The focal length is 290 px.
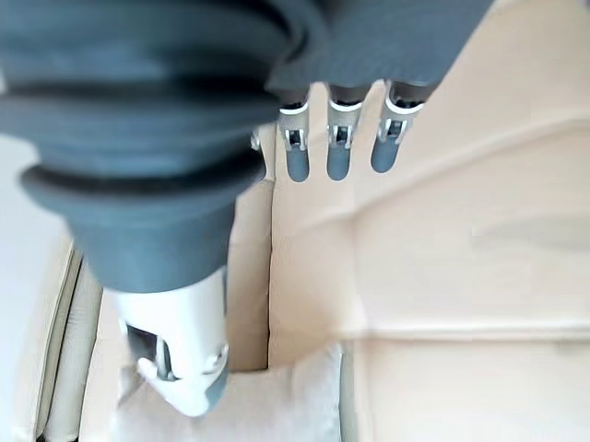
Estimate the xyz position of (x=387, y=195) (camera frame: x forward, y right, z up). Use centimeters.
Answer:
(39.3, 14.1, 5.5)

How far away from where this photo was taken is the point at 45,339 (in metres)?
0.618

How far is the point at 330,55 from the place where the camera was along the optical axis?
67 mm

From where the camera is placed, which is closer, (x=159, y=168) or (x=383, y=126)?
(x=159, y=168)

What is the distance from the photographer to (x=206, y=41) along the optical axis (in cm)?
4.3

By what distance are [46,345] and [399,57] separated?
0.810m

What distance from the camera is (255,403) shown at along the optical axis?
1.271 feet

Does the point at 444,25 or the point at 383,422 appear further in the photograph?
the point at 383,422

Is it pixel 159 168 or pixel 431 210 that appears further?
pixel 431 210

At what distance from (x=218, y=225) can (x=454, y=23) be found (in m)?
0.068

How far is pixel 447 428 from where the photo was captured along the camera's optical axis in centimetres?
28.7

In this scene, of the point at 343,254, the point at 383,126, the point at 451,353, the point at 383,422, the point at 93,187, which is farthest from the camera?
the point at 343,254

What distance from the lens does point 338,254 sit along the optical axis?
1.489 ft

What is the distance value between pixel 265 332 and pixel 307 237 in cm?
25.9

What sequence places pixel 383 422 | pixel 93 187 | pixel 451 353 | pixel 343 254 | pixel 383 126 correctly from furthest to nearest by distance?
pixel 343 254
pixel 383 422
pixel 451 353
pixel 383 126
pixel 93 187

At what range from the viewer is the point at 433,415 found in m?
0.300

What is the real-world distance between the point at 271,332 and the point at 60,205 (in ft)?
1.900

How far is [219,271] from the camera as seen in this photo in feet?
0.215

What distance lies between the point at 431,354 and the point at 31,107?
363 millimetres

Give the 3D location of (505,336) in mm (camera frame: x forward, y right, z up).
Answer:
(261, 199, -90)

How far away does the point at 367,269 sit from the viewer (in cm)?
40.2

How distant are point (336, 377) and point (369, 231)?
21.2 centimetres

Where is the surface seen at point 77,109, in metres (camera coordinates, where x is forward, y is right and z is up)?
(0.042, -0.030, 0.018)
